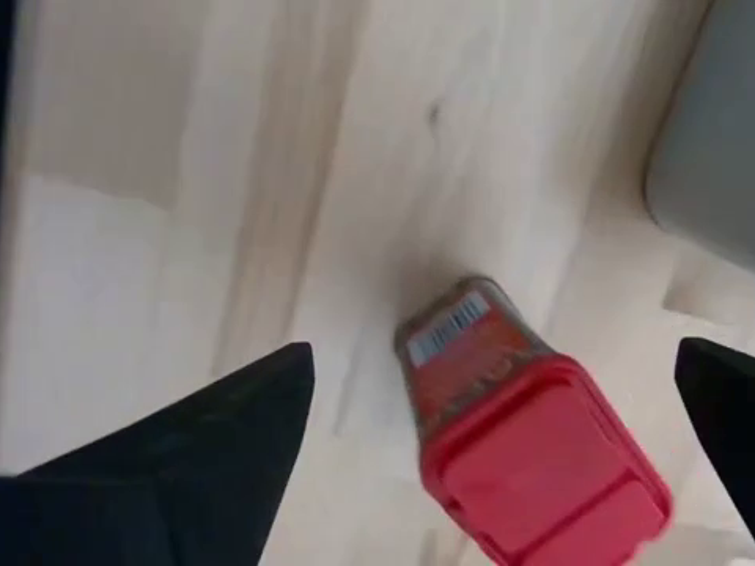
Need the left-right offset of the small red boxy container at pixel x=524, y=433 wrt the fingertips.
8 millimeters right.

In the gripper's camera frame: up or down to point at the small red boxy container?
Go down.

